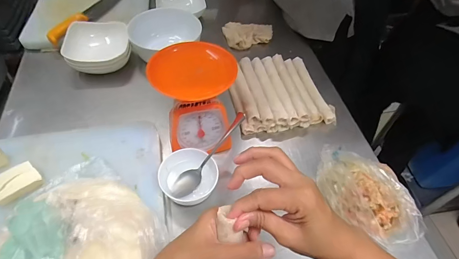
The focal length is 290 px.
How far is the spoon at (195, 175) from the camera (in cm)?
53.3
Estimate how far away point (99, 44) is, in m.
0.69
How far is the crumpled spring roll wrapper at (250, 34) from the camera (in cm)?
85.2
